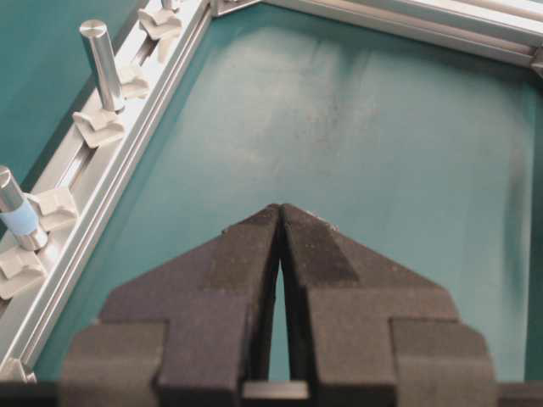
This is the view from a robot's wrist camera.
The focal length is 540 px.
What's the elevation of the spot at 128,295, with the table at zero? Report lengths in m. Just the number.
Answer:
0.184
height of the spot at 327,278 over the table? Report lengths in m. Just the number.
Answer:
0.184
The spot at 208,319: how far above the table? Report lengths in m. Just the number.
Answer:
0.190
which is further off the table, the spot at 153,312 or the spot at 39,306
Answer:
spot at 153,312
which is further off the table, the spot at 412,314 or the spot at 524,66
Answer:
spot at 412,314
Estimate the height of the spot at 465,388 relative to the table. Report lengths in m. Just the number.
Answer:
0.197
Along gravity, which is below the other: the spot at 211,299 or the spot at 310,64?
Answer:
spot at 310,64
